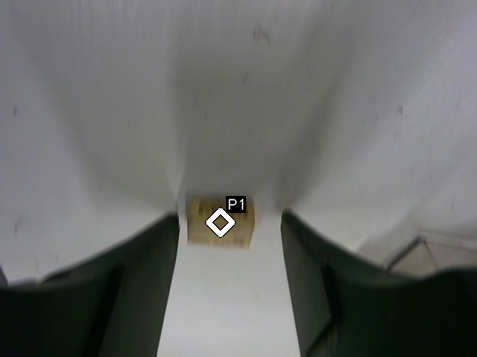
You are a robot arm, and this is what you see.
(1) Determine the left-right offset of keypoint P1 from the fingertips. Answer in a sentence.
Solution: The sideways correction needed to align the end effector with keypoint P1 is 0.4 cm to the left.
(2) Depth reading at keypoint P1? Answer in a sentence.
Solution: The estimated depth of keypoint P1 from the camera is 14.1 cm.
